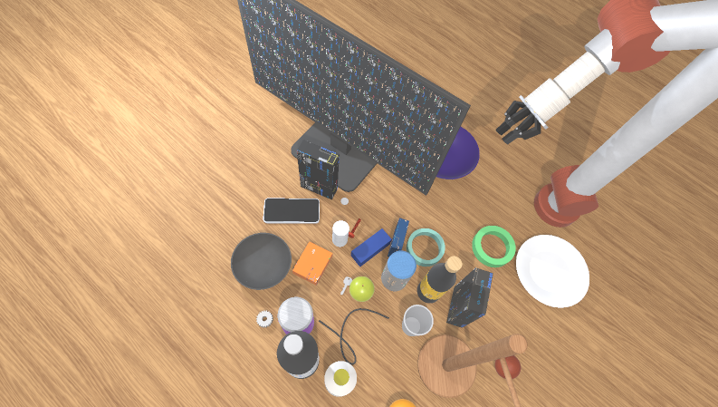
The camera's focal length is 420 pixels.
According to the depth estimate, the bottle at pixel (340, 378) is 805 mm from the camera.
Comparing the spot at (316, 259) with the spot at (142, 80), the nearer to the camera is the spot at (316, 259).
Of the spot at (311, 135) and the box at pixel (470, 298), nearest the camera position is the box at pixel (470, 298).
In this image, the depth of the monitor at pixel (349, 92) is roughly 931 mm.
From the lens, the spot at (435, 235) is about 1080 mm away.
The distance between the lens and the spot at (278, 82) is 1091 mm.
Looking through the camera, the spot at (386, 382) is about 943 mm away.
